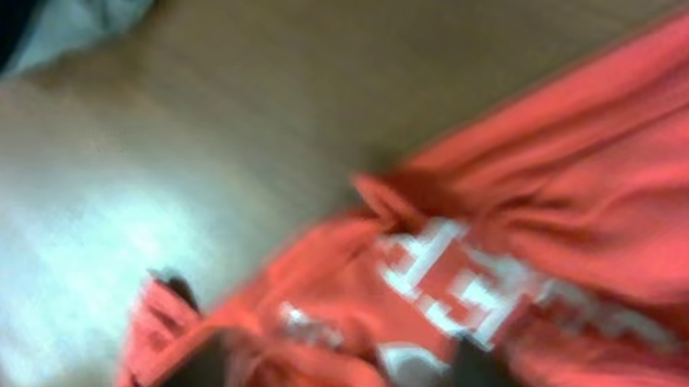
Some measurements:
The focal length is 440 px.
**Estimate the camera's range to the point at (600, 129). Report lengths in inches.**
Looks like 9.0 in.

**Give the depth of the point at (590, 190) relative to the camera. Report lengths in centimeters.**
That's 22.7 cm.

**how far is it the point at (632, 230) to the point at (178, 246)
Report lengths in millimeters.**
Estimated: 284 mm.

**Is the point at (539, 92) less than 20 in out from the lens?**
yep

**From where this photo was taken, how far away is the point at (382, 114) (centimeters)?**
I'd say 27.1 cm.

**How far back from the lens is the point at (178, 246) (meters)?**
Close to 0.319 m.

